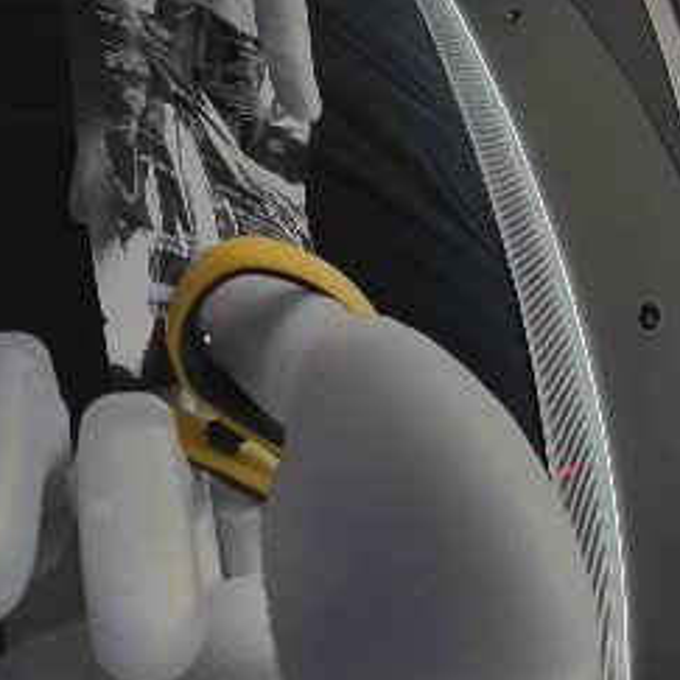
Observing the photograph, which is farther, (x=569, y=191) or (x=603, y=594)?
(x=569, y=191)

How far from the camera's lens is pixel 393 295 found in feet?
3.354

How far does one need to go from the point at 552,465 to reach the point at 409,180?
3.151 feet

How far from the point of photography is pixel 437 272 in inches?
47.14

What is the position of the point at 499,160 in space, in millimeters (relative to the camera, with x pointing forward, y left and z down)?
(1597, -731, -659)

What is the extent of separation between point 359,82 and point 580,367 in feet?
3.738

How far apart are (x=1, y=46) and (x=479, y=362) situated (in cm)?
148.8

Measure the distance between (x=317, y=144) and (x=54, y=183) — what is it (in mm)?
677

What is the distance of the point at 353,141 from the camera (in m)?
1.134

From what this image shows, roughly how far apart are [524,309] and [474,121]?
0.807 m

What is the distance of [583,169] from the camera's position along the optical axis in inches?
51.48

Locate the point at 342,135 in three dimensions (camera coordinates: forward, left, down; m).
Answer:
(1.106, -0.017, -0.502)

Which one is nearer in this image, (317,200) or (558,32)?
(317,200)

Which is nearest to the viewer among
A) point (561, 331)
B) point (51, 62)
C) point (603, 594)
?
point (51, 62)

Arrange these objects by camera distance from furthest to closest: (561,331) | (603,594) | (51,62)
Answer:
(561,331) > (603,594) > (51,62)

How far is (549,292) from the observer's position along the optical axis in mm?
1366

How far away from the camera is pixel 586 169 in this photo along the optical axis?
4.255ft

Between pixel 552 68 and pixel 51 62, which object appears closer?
pixel 51 62

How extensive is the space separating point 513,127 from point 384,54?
625 mm

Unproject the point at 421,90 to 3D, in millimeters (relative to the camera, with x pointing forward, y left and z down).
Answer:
(1588, -382, -908)

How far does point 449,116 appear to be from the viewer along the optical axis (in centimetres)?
168.2

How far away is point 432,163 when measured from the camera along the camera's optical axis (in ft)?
4.624

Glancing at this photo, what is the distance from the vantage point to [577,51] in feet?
4.413
